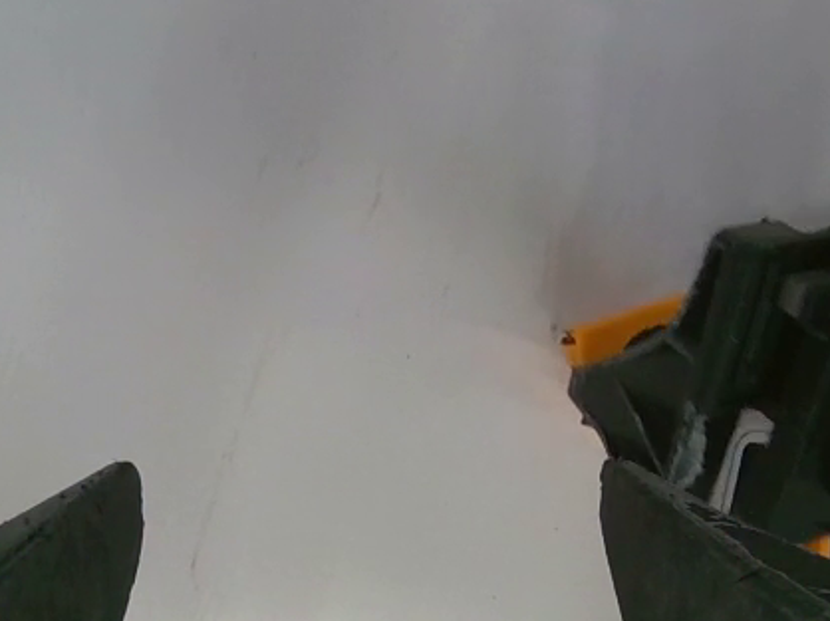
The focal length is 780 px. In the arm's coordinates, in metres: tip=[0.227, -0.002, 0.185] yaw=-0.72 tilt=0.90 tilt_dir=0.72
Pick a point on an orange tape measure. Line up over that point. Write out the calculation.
Orange tape measure: pixel (624, 328)
Going straight down, the gripper lands at: (307, 436)
Error right in the image: about 0.134 m
Error up in the image: about 0.044 m
Image right, in the arm's axes = (cos(yaw), sin(yaw)) = (cos(-0.72), sin(-0.72)) = (0.752, -0.659)
Image up, in the arm's axes = (-sin(yaw), cos(yaw)) = (0.659, 0.752)
Move = error right * image right + error up * image up = 0.134 * (0.752, -0.659) + 0.044 * (0.659, 0.752) = (0.130, -0.055) m
Goal = tip + move = (0.227, -0.002) + (0.130, -0.055) = (0.357, -0.057) m
Distance to move = sqrt(0.130^2 + (-0.055)^2) = 0.141 m
Lined up before the move (within 0.02 m)? 0.141 >= 0.02, so no
